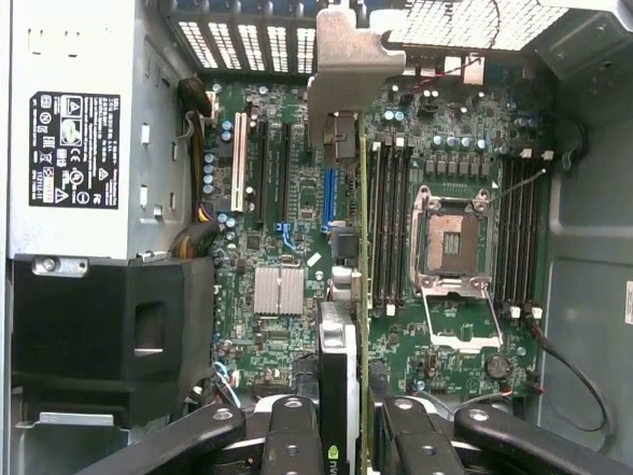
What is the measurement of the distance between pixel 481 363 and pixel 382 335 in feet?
0.322

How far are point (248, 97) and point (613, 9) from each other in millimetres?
269

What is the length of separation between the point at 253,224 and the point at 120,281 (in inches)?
6.33

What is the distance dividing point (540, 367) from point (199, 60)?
1.345 ft

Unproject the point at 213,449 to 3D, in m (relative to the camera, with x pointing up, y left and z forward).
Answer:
(-0.046, 0.022, 0.091)

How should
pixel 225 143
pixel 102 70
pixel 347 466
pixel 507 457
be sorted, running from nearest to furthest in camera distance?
pixel 507 457 < pixel 347 466 < pixel 102 70 < pixel 225 143

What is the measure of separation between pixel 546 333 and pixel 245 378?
28.1 cm

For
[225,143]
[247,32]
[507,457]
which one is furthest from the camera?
[225,143]

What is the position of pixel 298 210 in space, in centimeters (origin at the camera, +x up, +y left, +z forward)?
(2.4, 1.6, 38.6)

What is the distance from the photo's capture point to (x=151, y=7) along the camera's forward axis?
261 millimetres

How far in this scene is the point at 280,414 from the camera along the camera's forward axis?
10.2cm

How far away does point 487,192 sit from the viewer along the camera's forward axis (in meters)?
0.390

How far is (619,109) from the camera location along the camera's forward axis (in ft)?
1.040

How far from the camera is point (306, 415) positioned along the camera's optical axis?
0.101m

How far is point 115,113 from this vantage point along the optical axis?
0.237 metres

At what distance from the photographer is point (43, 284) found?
0.237m

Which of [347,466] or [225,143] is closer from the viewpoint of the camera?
[347,466]

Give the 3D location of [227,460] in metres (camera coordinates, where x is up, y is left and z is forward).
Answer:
(-0.050, 0.020, 0.093)

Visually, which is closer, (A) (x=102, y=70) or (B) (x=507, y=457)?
(B) (x=507, y=457)

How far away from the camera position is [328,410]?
0.120m

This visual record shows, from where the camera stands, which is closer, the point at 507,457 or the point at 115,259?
the point at 507,457

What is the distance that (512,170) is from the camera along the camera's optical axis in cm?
39.0

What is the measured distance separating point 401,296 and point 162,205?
21.9 centimetres
